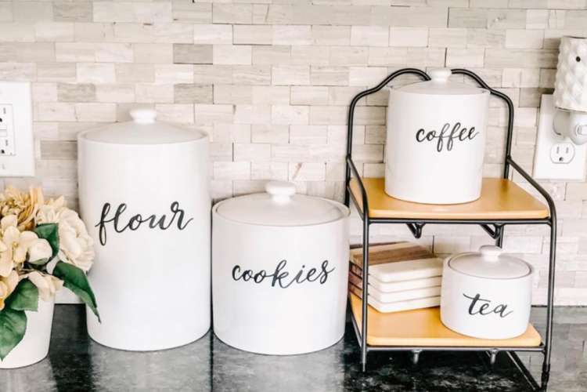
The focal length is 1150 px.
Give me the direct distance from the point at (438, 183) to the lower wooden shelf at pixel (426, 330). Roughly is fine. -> Approximately 0.2 metres.
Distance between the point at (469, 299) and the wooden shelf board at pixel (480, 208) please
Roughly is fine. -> Approximately 0.1 metres.
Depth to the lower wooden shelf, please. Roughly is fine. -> Somewhere near 1.4 metres.
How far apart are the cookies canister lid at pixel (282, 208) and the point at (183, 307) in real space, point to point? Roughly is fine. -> Estimated: 0.2 metres.
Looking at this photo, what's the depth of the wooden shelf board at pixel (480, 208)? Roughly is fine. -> That's 1.4 metres.
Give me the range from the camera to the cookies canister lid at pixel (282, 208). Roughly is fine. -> The cookies canister lid at pixel (282, 208) sits about 1.4 metres away.
